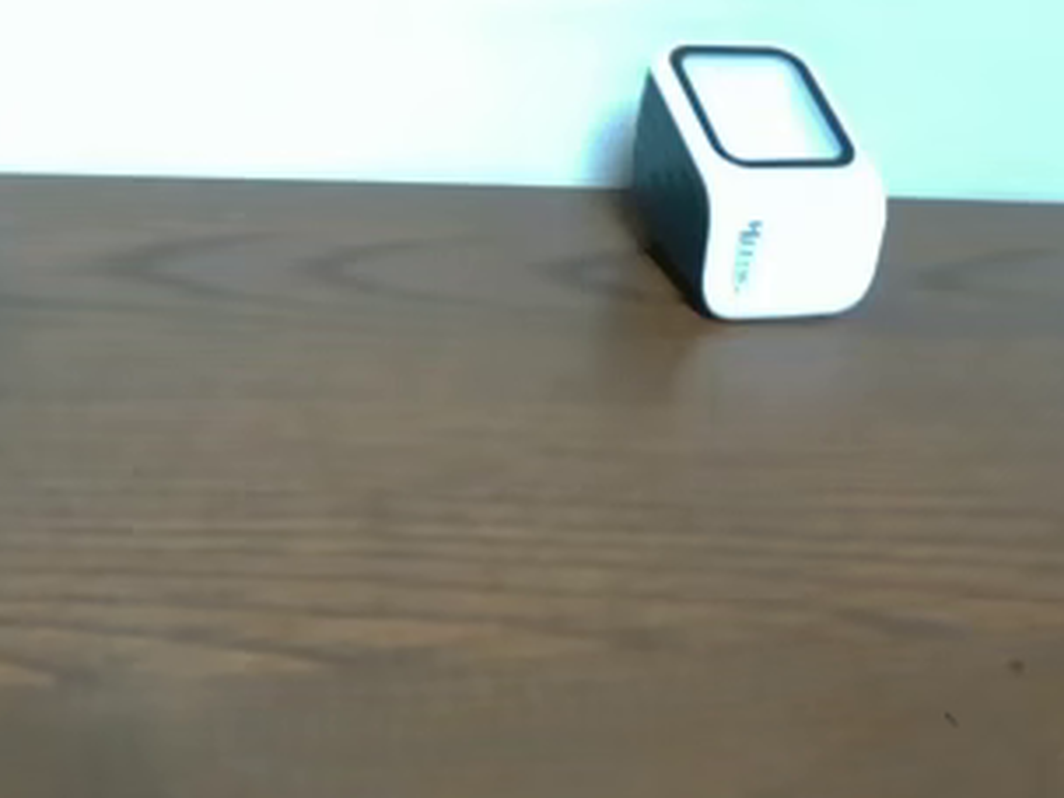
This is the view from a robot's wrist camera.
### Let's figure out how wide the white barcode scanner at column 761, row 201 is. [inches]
4.7

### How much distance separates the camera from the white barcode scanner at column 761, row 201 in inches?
18.9

